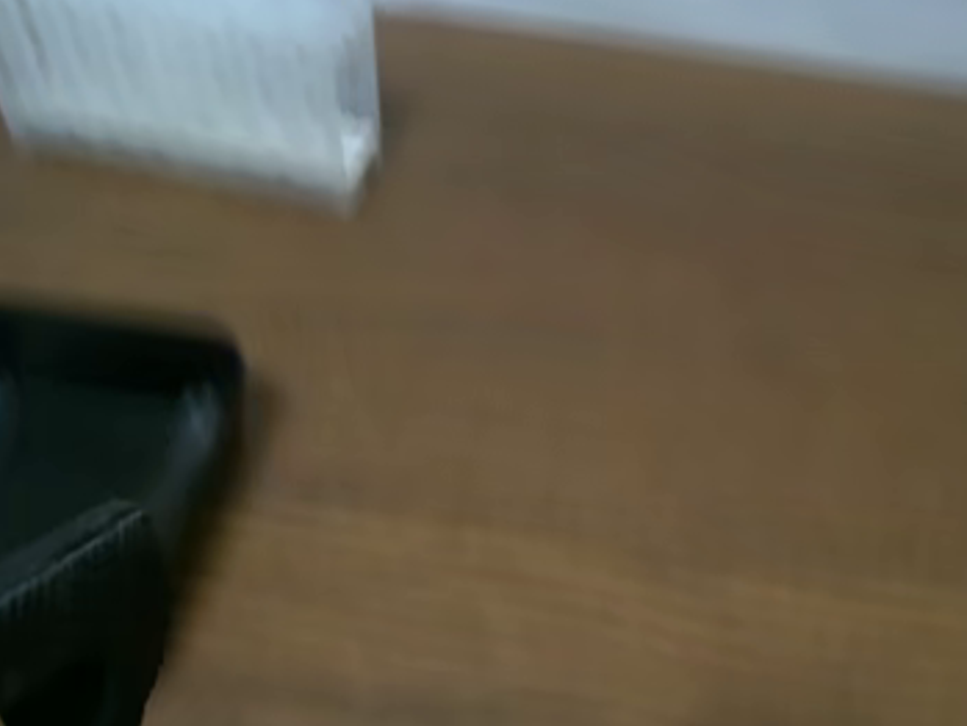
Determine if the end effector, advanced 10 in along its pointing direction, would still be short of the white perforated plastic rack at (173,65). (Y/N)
Y
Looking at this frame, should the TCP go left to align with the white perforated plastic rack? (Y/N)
Y
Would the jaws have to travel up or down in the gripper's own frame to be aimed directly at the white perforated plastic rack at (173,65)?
down
